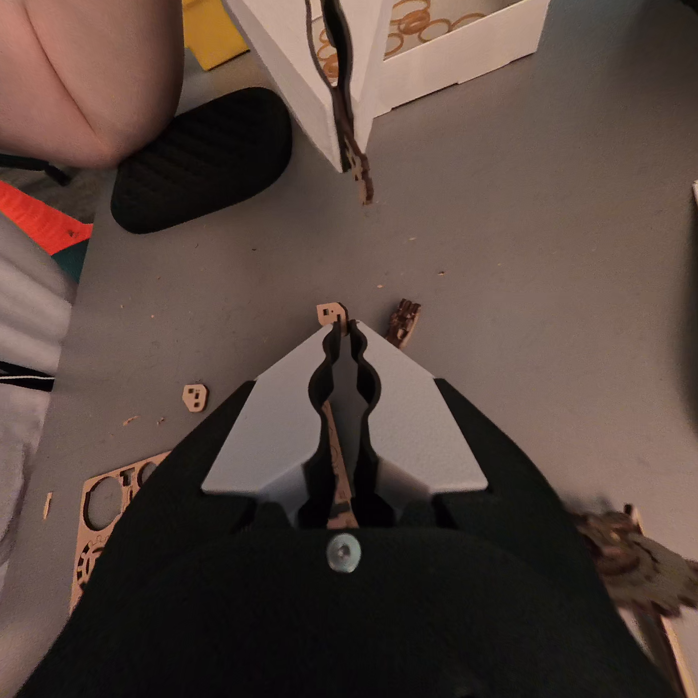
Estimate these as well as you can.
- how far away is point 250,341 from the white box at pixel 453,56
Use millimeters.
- Best guess: 253 mm.
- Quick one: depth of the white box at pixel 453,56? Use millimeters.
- Looks like 213 mm.
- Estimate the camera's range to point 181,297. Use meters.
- I'd estimate 0.235 m.
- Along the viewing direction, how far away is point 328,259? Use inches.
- Estimated at 8.2 in.
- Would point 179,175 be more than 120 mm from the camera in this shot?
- yes
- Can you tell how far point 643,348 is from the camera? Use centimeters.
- Looks like 14.1 cm.
